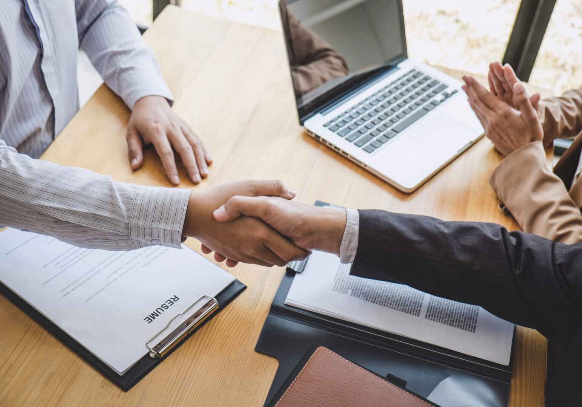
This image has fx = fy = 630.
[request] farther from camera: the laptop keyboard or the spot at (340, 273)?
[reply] laptop keyboard
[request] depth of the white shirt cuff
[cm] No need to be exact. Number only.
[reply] 82
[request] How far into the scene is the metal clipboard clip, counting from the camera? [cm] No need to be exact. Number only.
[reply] 77
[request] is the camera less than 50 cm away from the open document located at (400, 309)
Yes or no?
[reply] No.
